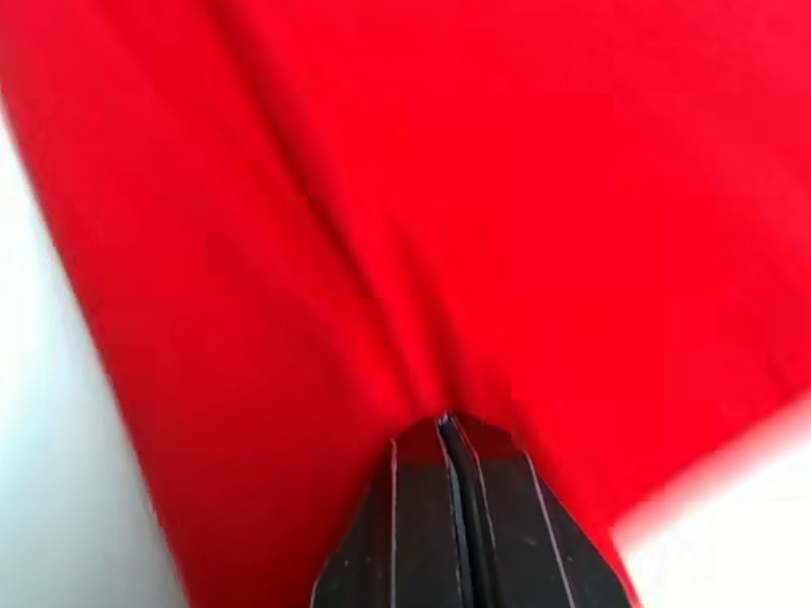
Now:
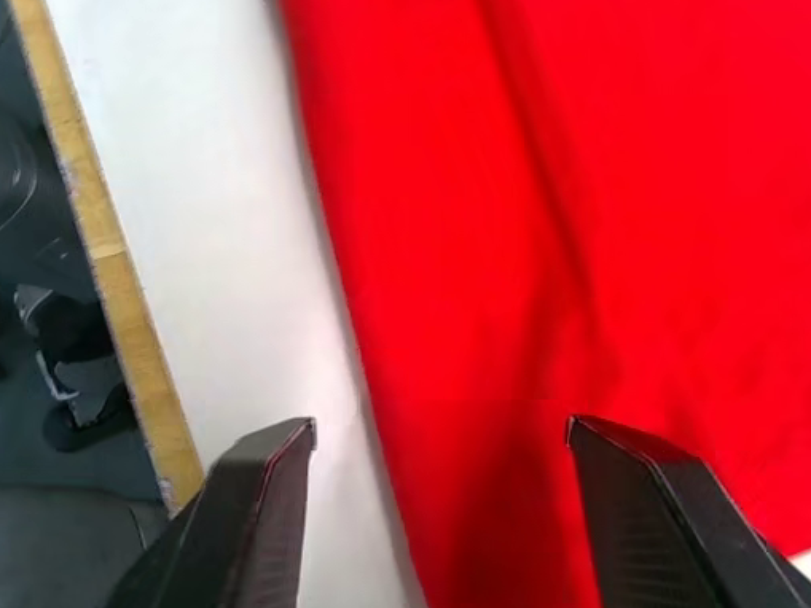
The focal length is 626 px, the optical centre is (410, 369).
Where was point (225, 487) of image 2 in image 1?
on the gripper
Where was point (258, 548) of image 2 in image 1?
on the gripper
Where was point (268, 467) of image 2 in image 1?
on the gripper
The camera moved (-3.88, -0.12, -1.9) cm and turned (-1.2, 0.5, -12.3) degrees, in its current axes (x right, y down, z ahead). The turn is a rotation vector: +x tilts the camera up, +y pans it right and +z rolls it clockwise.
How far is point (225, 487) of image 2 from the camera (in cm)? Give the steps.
In image 1: it moves with the camera, so can't triangulate
Depth ≈ 7.2 cm
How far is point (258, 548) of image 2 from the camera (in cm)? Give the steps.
In image 1: it moves with the camera, so can't triangulate
Depth ≈ 6.7 cm
